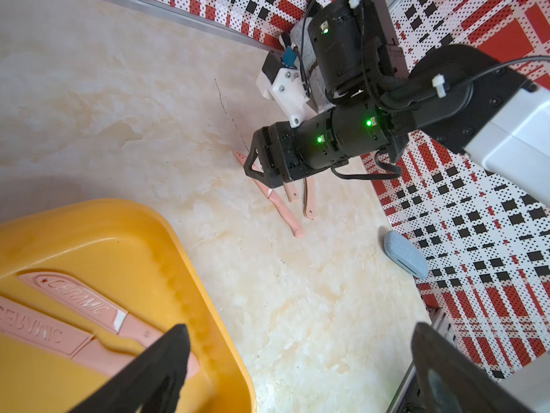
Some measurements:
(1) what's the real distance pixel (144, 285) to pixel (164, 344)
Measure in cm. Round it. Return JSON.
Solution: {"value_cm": 20}
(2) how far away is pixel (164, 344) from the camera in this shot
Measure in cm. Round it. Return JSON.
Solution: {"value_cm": 9}
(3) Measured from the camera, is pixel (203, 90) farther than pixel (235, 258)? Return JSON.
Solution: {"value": true}
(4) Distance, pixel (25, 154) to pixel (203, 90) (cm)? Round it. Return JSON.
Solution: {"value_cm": 23}
